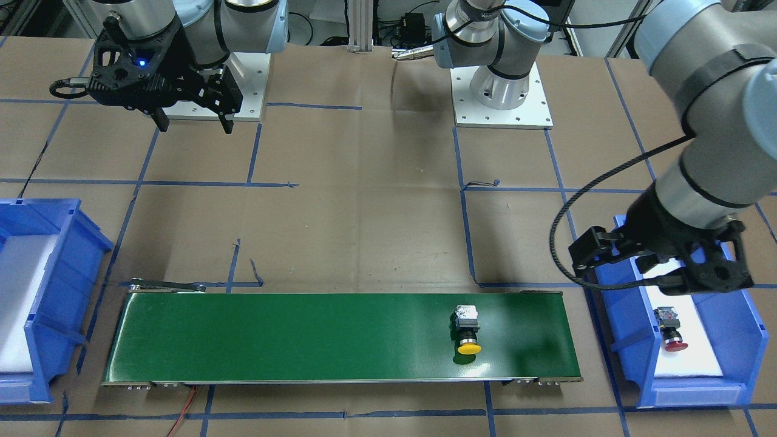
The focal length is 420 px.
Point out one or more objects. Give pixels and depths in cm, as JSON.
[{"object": "red black power wire", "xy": [189, 404], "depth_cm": 72.6}, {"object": "aluminium frame post", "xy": [360, 12], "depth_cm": 108.9}]
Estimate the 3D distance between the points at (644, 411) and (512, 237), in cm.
39.7
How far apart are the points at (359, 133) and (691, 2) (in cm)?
75.2
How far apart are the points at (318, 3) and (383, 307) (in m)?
2.143
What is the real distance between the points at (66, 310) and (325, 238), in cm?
47.3
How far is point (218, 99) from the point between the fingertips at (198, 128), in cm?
6.6
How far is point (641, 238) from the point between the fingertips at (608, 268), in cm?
12.7
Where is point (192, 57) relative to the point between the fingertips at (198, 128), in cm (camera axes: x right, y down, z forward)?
4.2, -6.0, -10.9
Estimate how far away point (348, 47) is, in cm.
117.7
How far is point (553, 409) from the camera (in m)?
0.756
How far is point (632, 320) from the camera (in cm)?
76.6
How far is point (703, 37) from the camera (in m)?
0.371
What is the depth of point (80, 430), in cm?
70.5
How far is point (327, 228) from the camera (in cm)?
91.4
